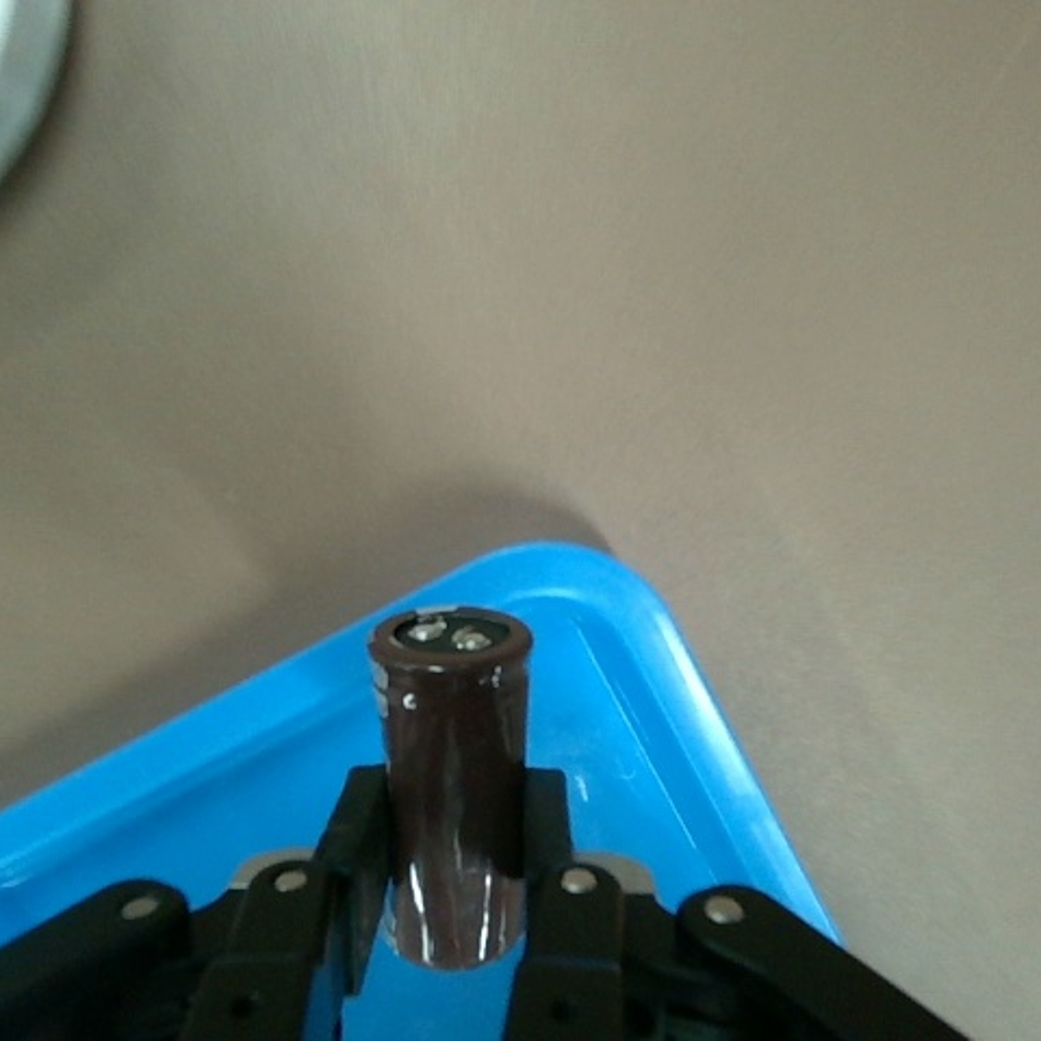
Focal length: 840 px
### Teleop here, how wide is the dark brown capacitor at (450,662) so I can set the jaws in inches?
0.9 inches.

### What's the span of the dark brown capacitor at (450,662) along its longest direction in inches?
2.7 inches.

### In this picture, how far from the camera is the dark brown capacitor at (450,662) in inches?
5.8 inches.

